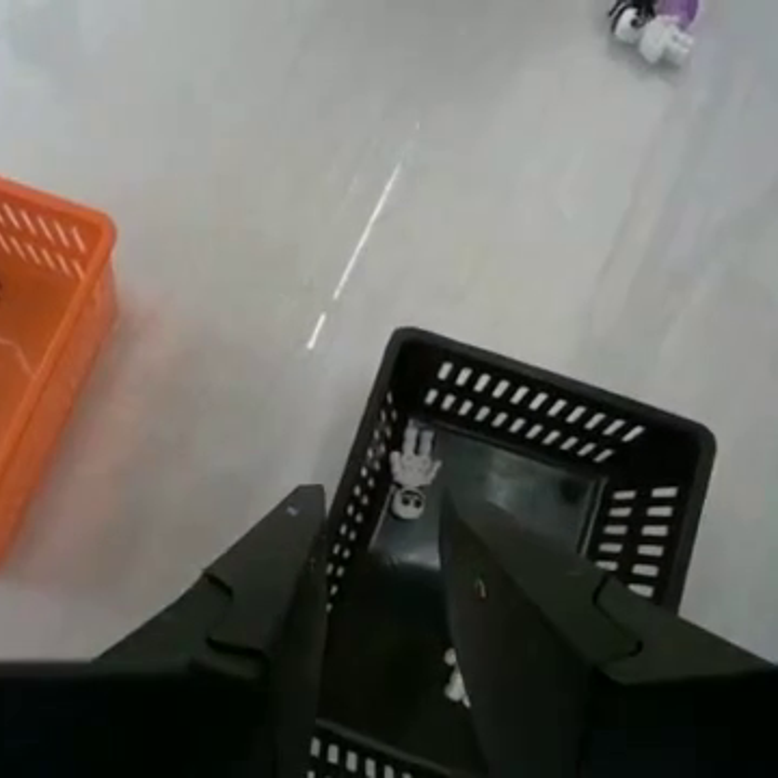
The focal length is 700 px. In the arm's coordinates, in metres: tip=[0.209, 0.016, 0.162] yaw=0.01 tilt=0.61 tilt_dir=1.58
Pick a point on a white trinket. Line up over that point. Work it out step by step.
White trinket: at (411, 470)
Spot straight below the gripper: (347, 556)
Offset right in the image ≈ 0.023 m
Offset up in the image ≈ 0.032 m
Image right, in the arm's axes = (cos(yaw), sin(yaw)) = (cos(0.01), sin(0.01)) = (1.000, 0.010)
Image up, in the arm's axes = (-sin(yaw), cos(yaw)) = (-0.010, 1.000)
Move = offset right · image right + offset up · image up = 0.023 · (1.000, 0.010) + 0.032 · (-0.010, 1.000) = (0.023, 0.032) m
New position = tip + move = (0.209, 0.016) + (0.023, 0.032) = (0.232, 0.048) m
Distance to move = √(0.023² + 0.032²) = 0.039 m
Lined up already (within 0.02 m)? 0.039 ≥ 0.02, so no
